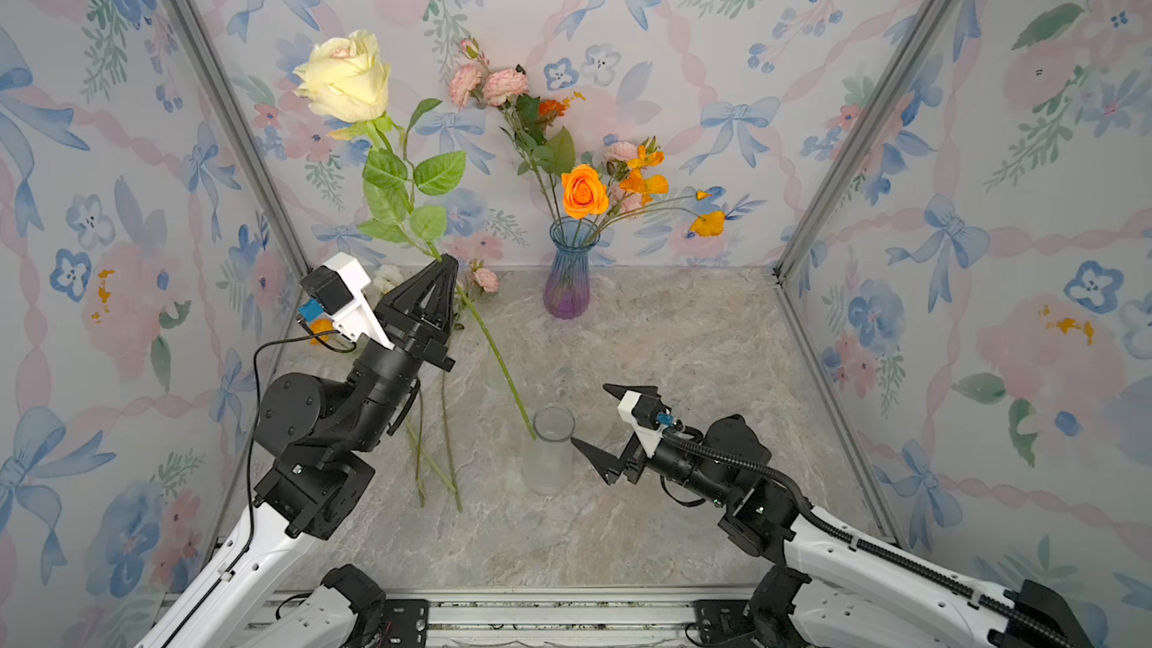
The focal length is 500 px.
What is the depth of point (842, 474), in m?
0.917
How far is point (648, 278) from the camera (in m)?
1.225
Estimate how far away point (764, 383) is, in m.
1.039
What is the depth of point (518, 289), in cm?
121.5
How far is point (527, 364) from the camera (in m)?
1.064
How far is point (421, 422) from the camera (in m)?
0.968
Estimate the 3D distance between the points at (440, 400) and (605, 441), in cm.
33.4
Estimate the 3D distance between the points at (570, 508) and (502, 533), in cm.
12.4
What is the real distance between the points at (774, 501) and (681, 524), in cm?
29.3
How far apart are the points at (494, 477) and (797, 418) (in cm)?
60.4
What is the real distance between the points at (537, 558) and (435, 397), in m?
0.360
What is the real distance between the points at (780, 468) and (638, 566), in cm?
34.2
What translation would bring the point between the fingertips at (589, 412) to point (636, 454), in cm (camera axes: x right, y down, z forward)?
4.9, 4.0, -7.7
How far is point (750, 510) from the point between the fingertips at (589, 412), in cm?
23.3
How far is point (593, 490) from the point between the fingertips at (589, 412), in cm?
24.6
